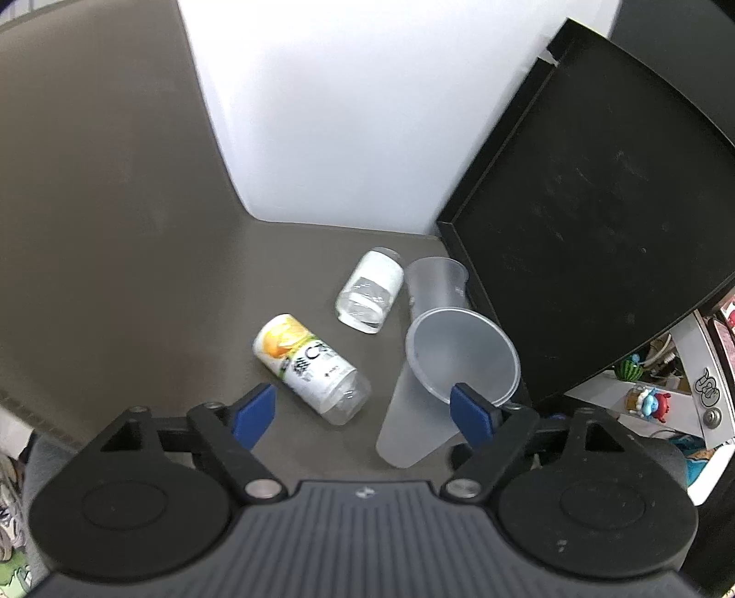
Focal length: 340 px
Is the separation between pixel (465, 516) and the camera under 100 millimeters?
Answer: Yes
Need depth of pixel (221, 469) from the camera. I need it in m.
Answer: 0.070 meters
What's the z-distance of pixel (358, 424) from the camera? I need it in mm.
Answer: 394 millimeters
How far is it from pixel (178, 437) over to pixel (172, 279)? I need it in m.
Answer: 0.280 meters
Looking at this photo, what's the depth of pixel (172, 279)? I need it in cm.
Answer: 31.4 centimeters
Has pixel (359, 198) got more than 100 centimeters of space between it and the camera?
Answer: No
